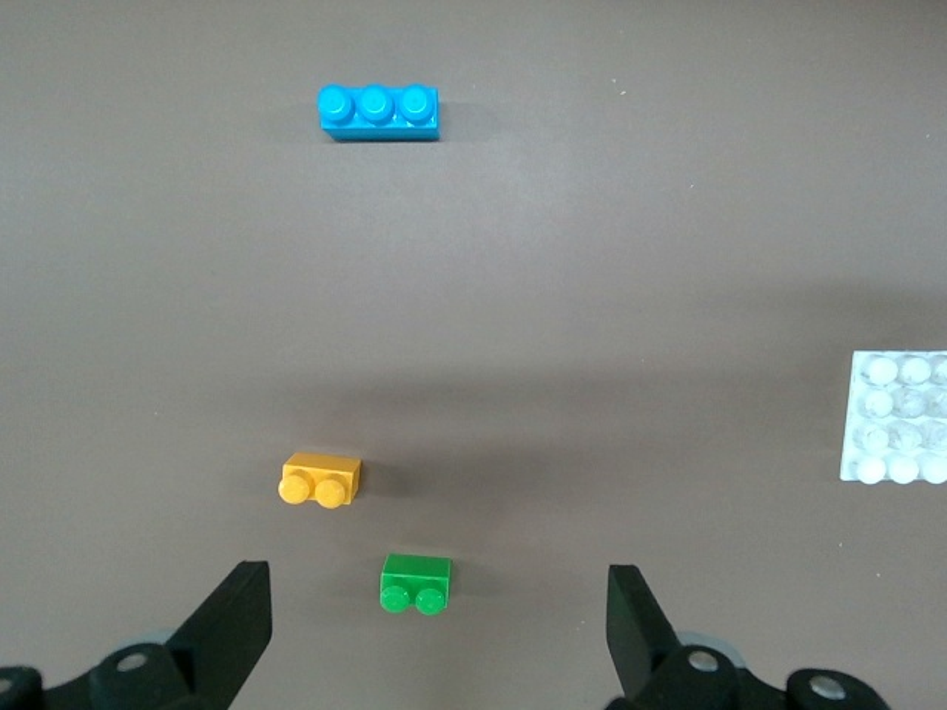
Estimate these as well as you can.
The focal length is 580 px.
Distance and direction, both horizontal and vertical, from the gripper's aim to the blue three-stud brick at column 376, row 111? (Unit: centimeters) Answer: 6.9cm to the left, 23.0cm up
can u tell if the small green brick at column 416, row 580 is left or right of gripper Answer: left
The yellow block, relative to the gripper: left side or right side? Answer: left
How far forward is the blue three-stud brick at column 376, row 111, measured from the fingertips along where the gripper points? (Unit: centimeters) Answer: 29.8cm
